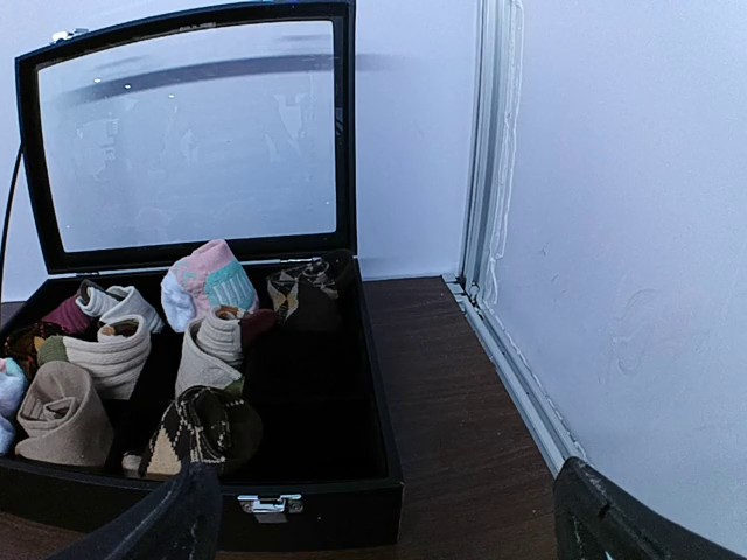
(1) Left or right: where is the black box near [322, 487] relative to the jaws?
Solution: left
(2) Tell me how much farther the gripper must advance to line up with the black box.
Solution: 1.9 inches
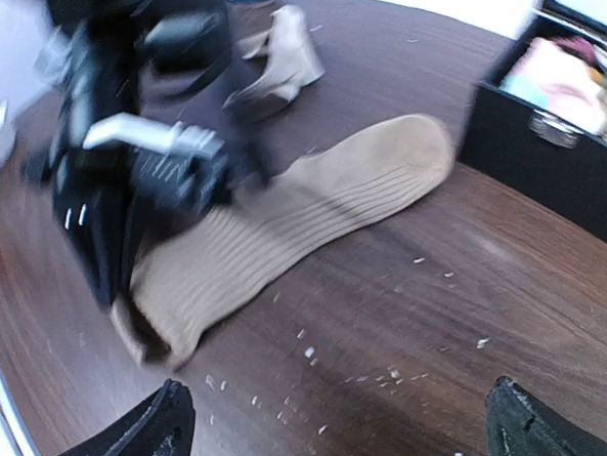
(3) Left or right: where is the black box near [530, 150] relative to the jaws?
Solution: right
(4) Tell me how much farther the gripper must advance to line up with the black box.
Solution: 6.2 inches
